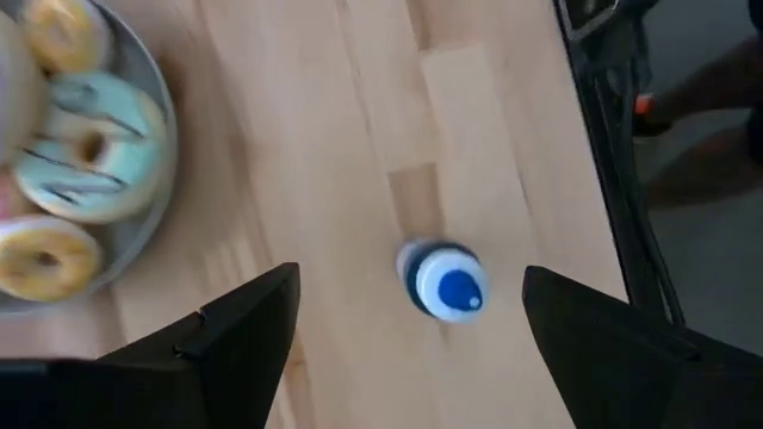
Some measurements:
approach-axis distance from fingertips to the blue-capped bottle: 4 cm
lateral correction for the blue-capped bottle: right
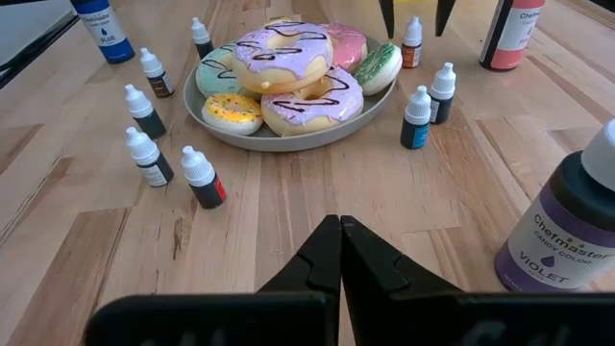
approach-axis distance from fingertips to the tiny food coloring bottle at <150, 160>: 11 cm
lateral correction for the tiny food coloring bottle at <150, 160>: left
